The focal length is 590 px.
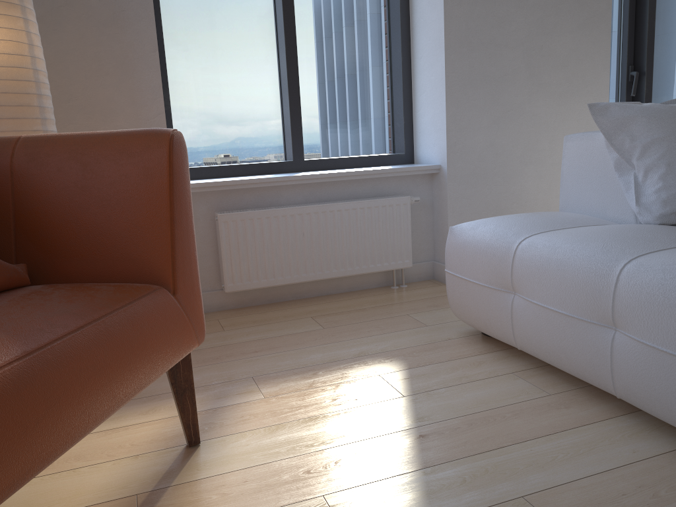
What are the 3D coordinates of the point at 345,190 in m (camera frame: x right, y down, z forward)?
(0.04, -0.31, 2.86)

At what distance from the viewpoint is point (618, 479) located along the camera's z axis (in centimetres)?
125

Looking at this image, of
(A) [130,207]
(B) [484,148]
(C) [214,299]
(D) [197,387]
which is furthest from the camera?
(B) [484,148]

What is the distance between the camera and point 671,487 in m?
1.21

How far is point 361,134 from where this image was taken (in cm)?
317

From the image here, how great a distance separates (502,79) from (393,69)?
594mm

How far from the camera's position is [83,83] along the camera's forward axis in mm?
2257

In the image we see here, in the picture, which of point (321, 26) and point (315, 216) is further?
point (321, 26)

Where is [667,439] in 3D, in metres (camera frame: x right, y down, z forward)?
(0.79, 0.45, 1.40)

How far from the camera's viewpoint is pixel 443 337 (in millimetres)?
2199

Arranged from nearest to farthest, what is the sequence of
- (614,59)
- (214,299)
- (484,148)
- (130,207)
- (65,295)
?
(65,295)
(130,207)
(214,299)
(484,148)
(614,59)

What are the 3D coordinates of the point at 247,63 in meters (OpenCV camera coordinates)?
(-0.45, -0.94, 2.91)

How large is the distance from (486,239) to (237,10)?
5.71 feet

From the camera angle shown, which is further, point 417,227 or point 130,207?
point 417,227

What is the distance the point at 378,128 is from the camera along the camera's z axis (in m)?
3.21

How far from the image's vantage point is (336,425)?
1.56 m

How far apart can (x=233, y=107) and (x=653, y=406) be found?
226 centimetres

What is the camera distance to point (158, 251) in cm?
133

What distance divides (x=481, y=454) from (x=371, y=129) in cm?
215

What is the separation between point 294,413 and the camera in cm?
164

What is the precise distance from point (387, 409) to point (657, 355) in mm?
694

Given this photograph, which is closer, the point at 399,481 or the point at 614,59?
the point at 399,481

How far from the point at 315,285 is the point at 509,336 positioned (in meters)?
1.16
